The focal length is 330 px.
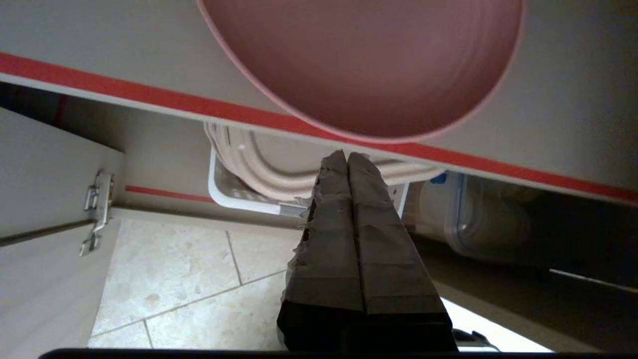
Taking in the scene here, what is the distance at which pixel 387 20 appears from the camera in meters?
0.198

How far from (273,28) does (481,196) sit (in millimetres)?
406

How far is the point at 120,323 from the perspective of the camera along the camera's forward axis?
0.582 meters

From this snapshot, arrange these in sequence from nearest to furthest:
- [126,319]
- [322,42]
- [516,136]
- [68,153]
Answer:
1. [322,42]
2. [516,136]
3. [68,153]
4. [126,319]

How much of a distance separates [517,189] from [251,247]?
48.7 centimetres

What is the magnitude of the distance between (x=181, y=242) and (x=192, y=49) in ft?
1.732

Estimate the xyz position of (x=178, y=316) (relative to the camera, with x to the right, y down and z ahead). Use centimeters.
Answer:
(-27.6, 25.3, 61.3)

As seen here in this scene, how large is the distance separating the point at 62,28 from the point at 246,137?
0.459ft

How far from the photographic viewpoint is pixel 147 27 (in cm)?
15.8

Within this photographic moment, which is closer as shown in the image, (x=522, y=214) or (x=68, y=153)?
(x=68, y=153)

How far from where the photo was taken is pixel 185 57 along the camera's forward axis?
0.536 feet

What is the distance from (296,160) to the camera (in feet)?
0.930

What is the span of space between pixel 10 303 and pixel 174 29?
11.34 inches

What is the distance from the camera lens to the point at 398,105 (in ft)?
0.633

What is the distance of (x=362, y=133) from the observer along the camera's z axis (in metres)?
0.164

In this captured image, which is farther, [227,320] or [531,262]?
[227,320]

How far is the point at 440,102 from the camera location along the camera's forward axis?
0.195 meters

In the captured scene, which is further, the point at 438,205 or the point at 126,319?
the point at 126,319

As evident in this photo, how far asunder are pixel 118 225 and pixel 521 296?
1.898ft

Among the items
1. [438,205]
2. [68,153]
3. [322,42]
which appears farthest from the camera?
[438,205]

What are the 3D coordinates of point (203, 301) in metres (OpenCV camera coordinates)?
(-0.233, 0.229, 0.627)

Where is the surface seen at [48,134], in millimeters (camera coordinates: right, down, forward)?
(-252, -46, 292)

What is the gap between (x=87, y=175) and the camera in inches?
15.51
